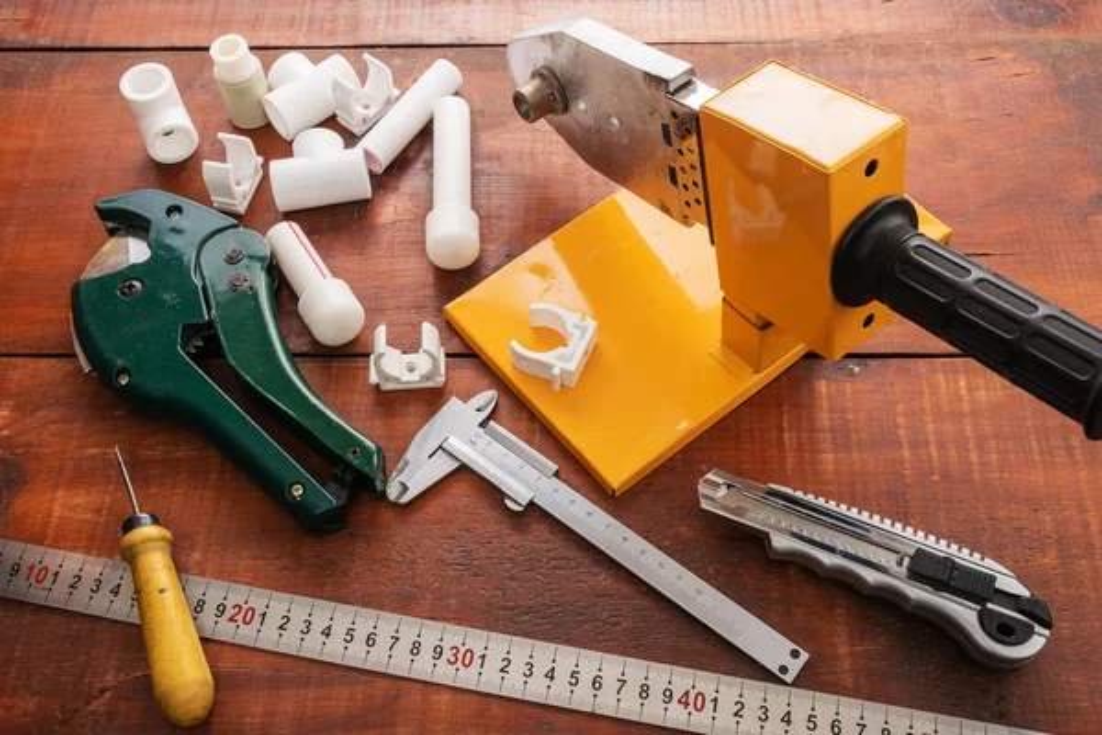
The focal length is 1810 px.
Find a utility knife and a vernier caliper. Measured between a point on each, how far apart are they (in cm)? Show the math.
Utility knife: pixel (891, 566), depth ≈ 82.8 cm
Vernier caliper: pixel (577, 513), depth ≈ 87.1 cm
Difference across the image ≈ 14.5 cm
Depth difference = 87.1 - 82.8 = 4.3 cm
Distance = sqrt(difference across the image^2 + depth difference^2) = sqrt(14.5^2 + 4.3^2) = 15.1 cm
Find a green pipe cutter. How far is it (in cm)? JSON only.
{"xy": [197, 305], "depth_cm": 90.0}
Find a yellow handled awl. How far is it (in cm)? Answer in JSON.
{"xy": [164, 620], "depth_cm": 83.0}
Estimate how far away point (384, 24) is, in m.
1.059
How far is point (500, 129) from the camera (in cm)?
101.0
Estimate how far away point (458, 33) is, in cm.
105.2
